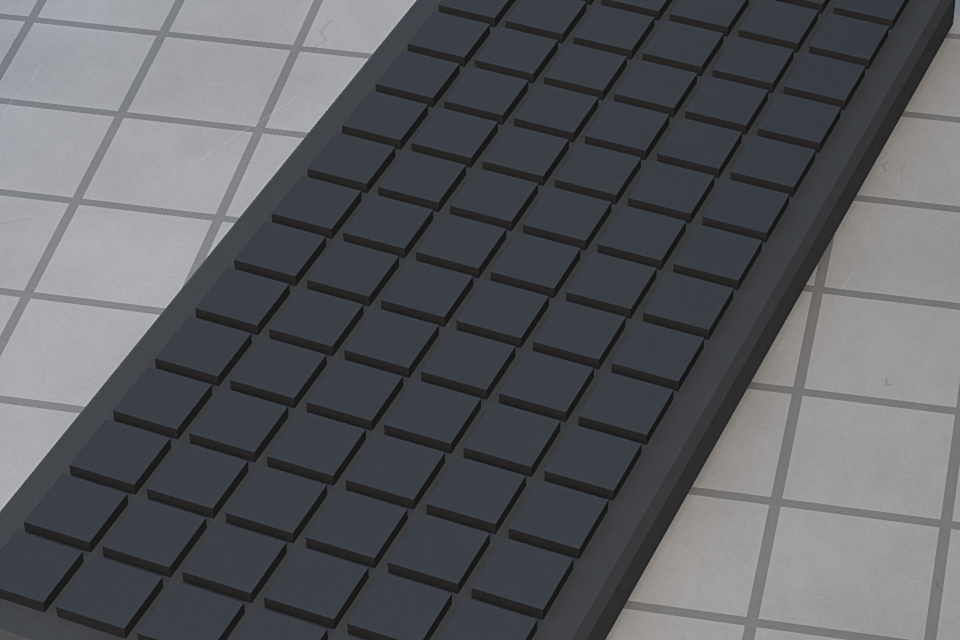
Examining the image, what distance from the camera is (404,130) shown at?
0.721m

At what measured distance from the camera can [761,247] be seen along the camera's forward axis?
686 mm

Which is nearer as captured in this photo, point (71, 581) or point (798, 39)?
point (71, 581)

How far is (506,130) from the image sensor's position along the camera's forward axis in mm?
720

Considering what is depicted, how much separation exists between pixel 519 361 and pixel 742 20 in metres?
0.146

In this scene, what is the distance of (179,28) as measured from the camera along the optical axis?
2.582ft

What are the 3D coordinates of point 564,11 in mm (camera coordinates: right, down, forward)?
(22, -80, 759)

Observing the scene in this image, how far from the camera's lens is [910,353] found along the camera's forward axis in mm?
679

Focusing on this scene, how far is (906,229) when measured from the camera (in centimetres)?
71.4

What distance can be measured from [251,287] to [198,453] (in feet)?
0.186

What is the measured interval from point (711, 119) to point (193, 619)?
0.204m

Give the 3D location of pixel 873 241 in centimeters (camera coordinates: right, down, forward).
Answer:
(9.5, -1.9, 71.1)

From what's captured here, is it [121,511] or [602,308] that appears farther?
[602,308]

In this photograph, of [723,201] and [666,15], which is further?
[666,15]

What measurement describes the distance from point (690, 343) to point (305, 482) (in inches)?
3.74

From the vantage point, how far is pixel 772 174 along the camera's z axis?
2.311 feet

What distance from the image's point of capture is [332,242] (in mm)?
693
